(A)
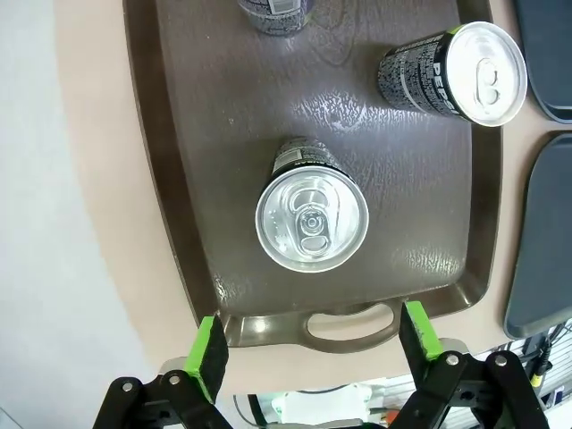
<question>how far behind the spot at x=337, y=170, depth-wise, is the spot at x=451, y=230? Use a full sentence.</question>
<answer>The spot at x=451, y=230 sits deeper in the scene than the spot at x=337, y=170, by 0.143 metres.</answer>
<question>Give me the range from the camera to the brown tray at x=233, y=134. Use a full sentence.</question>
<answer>Measured from the camera, the brown tray at x=233, y=134 is 0.243 metres away.</answer>
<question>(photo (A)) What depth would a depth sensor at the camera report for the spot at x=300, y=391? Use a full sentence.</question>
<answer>In camera coordinates, the spot at x=300, y=391 has a depth of 0.497 metres.</answer>
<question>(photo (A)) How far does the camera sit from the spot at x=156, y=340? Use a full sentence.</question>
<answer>Seen from the camera, the spot at x=156, y=340 lies at a depth of 0.328 metres.</answer>
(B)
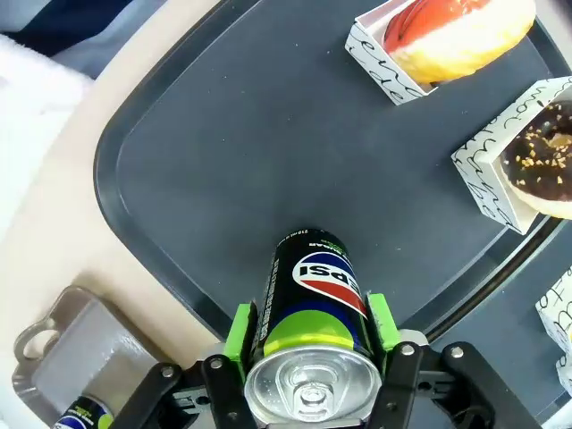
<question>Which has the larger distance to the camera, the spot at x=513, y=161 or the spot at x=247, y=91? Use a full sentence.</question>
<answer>Comparing the spot at x=247, y=91 and the spot at x=513, y=161, the more distant object is the spot at x=247, y=91.</answer>
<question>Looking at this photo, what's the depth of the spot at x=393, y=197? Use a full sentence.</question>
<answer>Measured from the camera, the spot at x=393, y=197 is 0.204 metres away.</answer>
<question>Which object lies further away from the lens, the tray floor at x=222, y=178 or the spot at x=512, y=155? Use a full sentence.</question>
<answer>Of the tray floor at x=222, y=178 and the spot at x=512, y=155, the one sitting further away is the tray floor at x=222, y=178.</answer>
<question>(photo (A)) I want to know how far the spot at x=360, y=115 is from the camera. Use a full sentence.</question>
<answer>The distance between the lens and the spot at x=360, y=115 is 0.240 metres.</answer>
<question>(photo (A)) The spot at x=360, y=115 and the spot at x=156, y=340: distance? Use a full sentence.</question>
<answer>A straight line from the spot at x=360, y=115 to the spot at x=156, y=340 would be 0.310 metres long.</answer>
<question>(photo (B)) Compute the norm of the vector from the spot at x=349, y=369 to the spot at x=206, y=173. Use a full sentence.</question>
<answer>The spot at x=349, y=369 and the spot at x=206, y=173 sit about 0.154 metres from each other.</answer>
